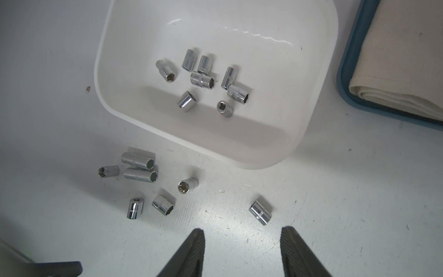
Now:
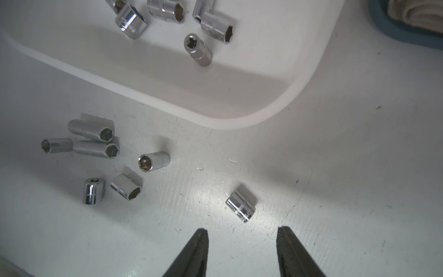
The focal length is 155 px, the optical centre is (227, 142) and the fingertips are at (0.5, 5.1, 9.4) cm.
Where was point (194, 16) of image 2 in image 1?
[222, 87]
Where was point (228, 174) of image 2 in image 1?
[243, 195]
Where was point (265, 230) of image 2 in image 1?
[272, 240]
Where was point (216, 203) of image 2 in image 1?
[234, 219]
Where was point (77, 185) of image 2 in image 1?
[121, 203]
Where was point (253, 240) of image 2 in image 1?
[263, 248]
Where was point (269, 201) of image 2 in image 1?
[275, 216]
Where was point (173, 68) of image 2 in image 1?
[204, 118]
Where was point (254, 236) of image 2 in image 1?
[264, 245]
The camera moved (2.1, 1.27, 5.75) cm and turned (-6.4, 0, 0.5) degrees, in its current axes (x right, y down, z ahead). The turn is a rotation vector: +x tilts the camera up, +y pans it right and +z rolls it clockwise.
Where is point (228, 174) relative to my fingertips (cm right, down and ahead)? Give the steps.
Match in image 1: (243, 195)
Lens distortion: small
Without the rotation = (243, 195) rotated by (6.4, 0, -0.5) degrees = (243, 176)
Shift in x = 243 - 228 = 15 px
Pixels from centre = 243 - 227 = 16 px
Depth = (focal length * move right - pixels from centre * move ahead) / shift = (155 * 2.1 - 16 * 5.75) / 15 = (325.5 - 92) / 15 = 233.5 / 15 = 15.6 cm
Right of the camera ≈ 0.1 cm
Down from the camera ≈ 3.0 cm
Offset = (right, down, depth) - fingertips = (0.1, 3.0, 15.6) - (0.5, 5.1, 9.4) = (-0.4, -2.1, 6.2) cm
Between the fingers? no
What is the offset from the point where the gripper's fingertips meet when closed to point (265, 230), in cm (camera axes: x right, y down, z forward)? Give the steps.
Match in image 1: (272, 240)
Lens distortion: small, but non-square pixels can throw off triangulation
Depth by eye ≈ 14.9 cm
Right of the camera ≈ 3.6 cm
Down from the camera ≈ 7.8 cm
Offset = (right, down, depth) - fingertips = (3.6, 7.8, 14.9) - (0.5, 5.1, 9.4) = (3.1, 2.7, 5.5) cm
Between the fingers? no
